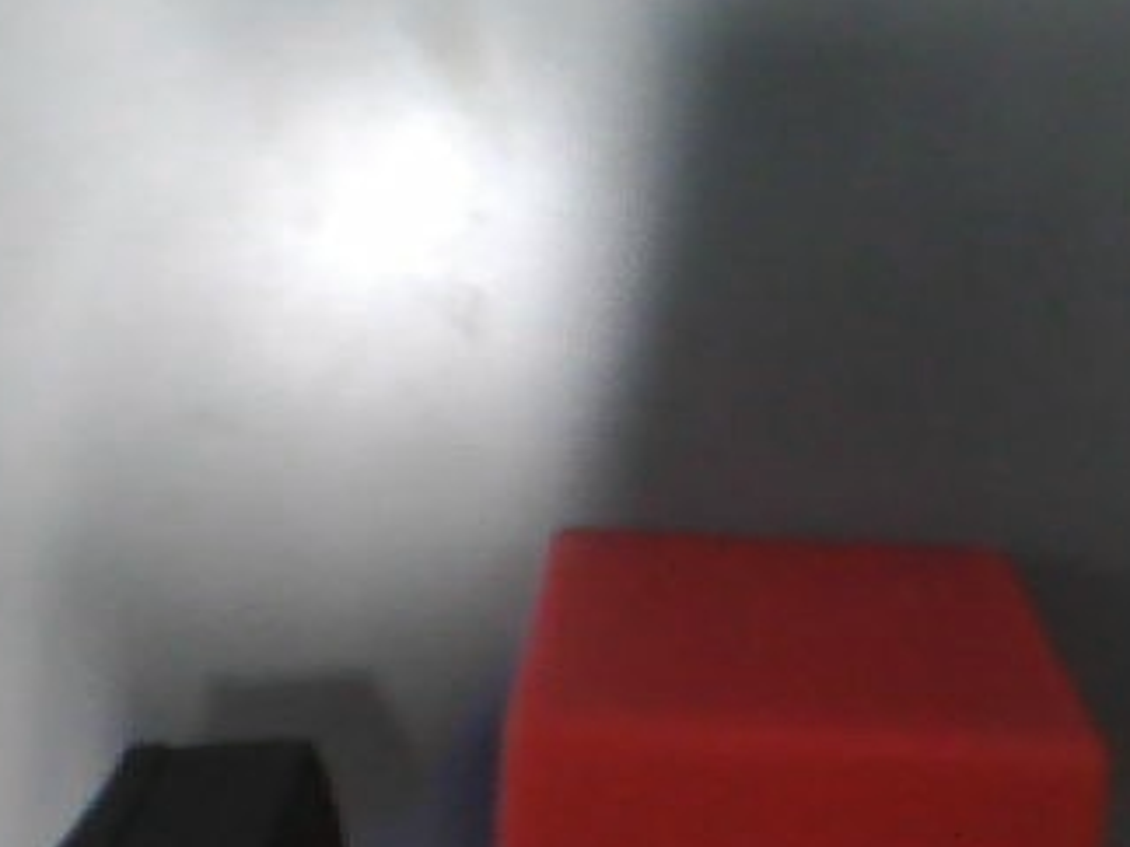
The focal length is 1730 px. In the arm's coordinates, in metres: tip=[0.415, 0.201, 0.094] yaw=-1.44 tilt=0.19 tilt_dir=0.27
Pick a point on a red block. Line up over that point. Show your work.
Red block: at (806, 799)
Going straight down, the gripper lands at: (735, 841)
Gap right in the picture ≈ 0.004 m
Gap up in the picture ≈ 0.012 m
Picture right, in the arm's axes = (cos(yaw), sin(yaw)) = (cos(-1.44), sin(-1.44)) = (0.130, -0.991)
Picture up, in the arm's axes = (-sin(yaw), cos(yaw)) = (0.991, 0.130)
Move = gap right * picture right + gap up * picture up = 0.004 * (0.130, -0.991) + 0.012 * (0.991, 0.130) = (0.012, -0.002) m
New position = tip + move = (0.415, 0.201) + (0.012, -0.002) = (0.427, 0.199) m
Length of the move = sqrt(0.012^2 + (-0.002)^2) = 0.012 m
Lined up before moving (within 0.02 m)? 0.012 < 0.02, so yes
